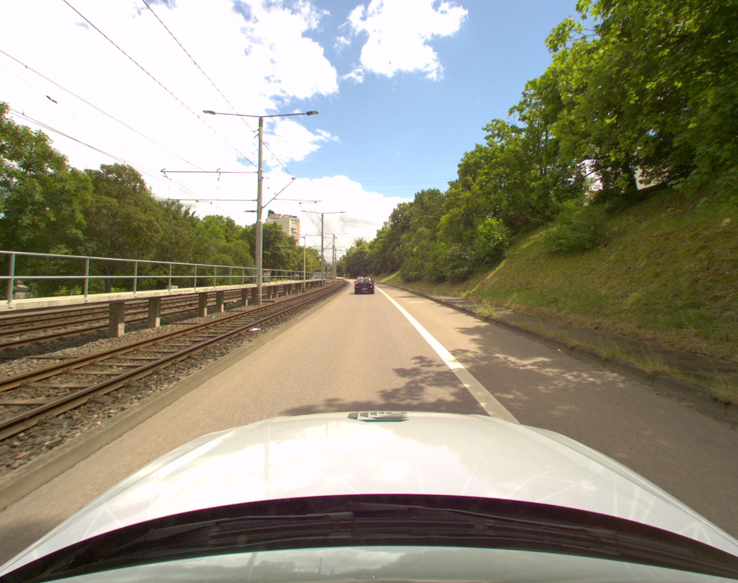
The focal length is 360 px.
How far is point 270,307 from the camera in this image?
1860cm

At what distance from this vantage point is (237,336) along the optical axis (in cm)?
982

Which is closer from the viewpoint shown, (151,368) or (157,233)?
(151,368)

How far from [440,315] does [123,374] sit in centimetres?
1039

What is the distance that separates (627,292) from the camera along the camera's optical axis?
30.5 ft

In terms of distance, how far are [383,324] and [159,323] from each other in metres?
7.07

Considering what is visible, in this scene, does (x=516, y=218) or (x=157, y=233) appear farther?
(x=516, y=218)

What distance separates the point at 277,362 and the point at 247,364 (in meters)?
0.51

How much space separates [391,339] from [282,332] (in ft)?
10.3

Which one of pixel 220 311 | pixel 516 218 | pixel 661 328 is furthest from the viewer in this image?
pixel 516 218

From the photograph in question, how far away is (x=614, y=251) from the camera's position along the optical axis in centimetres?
1241

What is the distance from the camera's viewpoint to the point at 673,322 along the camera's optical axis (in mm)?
7041

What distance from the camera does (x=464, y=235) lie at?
27469 millimetres

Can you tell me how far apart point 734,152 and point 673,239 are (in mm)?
6615

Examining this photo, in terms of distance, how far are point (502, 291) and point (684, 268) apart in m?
8.22

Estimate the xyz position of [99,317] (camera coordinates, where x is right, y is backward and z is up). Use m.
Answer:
(-10.39, -14.21, -0.99)

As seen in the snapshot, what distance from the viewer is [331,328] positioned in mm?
11049

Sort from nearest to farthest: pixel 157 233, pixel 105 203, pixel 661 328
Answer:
1. pixel 661 328
2. pixel 105 203
3. pixel 157 233

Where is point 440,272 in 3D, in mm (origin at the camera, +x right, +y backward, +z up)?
(6185, -31174, 1599)

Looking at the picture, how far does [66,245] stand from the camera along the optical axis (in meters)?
24.3

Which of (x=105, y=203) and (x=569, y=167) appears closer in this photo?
(x=569, y=167)

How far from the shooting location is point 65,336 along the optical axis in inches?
375

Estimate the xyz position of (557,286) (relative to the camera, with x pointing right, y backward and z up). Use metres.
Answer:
(6.84, -13.11, 0.19)
